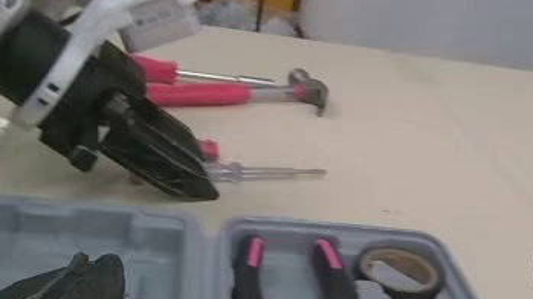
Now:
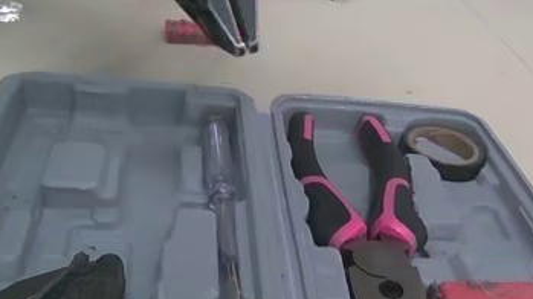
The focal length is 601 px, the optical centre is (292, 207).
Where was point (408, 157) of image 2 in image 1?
[357, 285]
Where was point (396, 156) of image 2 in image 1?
[348, 281]
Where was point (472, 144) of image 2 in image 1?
[430, 267]
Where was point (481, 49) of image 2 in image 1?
[459, 163]
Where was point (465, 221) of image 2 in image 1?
out of view
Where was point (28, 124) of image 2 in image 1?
out of view
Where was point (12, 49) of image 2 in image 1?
out of view
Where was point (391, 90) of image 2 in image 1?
[359, 207]
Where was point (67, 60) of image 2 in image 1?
[29, 178]
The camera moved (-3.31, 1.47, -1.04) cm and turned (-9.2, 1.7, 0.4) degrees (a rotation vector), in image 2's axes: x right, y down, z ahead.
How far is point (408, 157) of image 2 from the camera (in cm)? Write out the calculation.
Same point in image 1: (357, 285)
Lens distortion: small
With the camera's turn undone = (357, 285) rotated by (9.2, -1.7, -0.4) degrees = (339, 188)
Parallax in x = 339 - 408 = -69 px
Pixels from centre = 339 - 292 = 47 px
Depth = (focal length * move right - pixels from centre * move ahead) / parallax = (601 * (-3.31) - 47 * (-1.04)) / (-69) = (-1989.31 - (-48.88)) / (-69) = -1940.43 / (-69) = 28.1 cm
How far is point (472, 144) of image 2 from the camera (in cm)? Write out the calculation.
Same point in image 1: (430, 267)
Lens distortion: small
With the camera's turn undone = (430, 267) rotated by (9.2, -1.7, -0.4) degrees = (411, 169)
Parallax in x = 411 - 472 = -61 px
Pixels from centre = 411 - 292 = 119 px
Depth = (focal length * move right - pixels from centre * move ahead) / parallax = (601 * (-3.31) - 119 * (-1.04)) / (-61) = (-1989.31 - (-123.76)) / (-61) = -1865.55 / (-61) = 30.6 cm
